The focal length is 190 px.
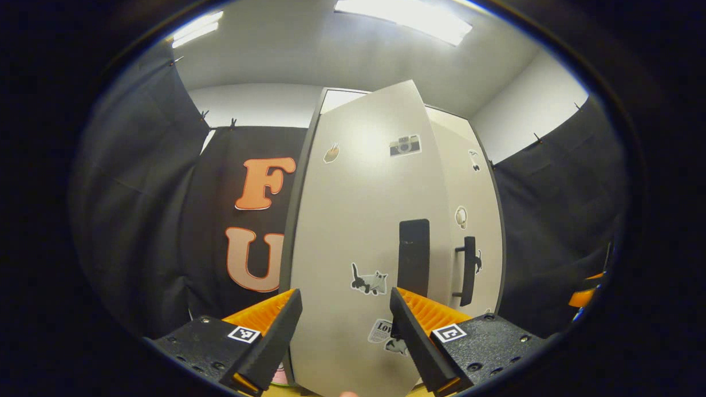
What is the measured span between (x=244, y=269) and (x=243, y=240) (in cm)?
15.6

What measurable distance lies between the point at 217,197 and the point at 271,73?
166.1cm

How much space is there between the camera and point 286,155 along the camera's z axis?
85.7 cm

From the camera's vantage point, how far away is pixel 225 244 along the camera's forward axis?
2.247ft

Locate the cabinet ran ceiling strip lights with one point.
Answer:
(403,14)

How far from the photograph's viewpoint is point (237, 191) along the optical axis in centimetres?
76.0

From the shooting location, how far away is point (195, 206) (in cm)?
65.1

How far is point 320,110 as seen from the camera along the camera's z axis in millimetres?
436

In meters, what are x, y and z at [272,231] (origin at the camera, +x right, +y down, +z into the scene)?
(-0.364, 0.170, 0.763)

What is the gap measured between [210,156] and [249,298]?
85.2 cm

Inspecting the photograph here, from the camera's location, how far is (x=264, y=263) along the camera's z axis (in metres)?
0.71

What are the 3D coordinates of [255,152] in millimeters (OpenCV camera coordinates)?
(-506, -278, 827)

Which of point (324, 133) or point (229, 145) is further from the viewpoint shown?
point (229, 145)

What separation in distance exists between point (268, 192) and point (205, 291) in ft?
2.26

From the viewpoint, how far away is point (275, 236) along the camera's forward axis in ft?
2.50

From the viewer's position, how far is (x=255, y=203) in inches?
30.30

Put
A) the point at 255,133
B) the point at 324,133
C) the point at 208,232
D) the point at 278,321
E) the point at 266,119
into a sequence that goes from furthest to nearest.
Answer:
the point at 266,119, the point at 255,133, the point at 208,232, the point at 324,133, the point at 278,321

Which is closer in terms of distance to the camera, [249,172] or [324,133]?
[324,133]
